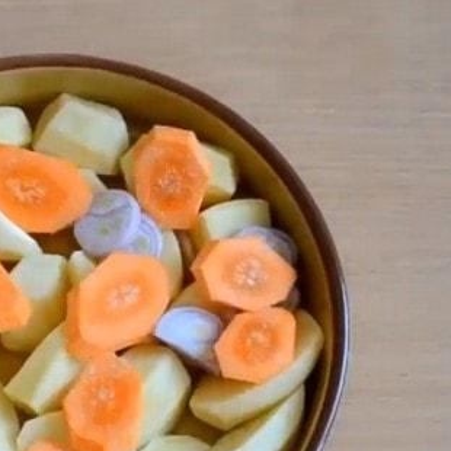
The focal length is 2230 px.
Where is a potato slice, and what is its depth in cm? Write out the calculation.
Location: (258, 396)
Endpoints: (202, 419), (323, 339)
Span in the image = √((323 − 202)² + (419 − 339)²) = 145 px
Physical span ≈ 6.0 cm
Depth = focal length × physical span ÷ span in the image = 2230 × 6.0 ÷ 145 = 92.3 cm
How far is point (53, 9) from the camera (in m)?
1.02
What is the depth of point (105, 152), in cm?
96.1
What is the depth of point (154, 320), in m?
0.93
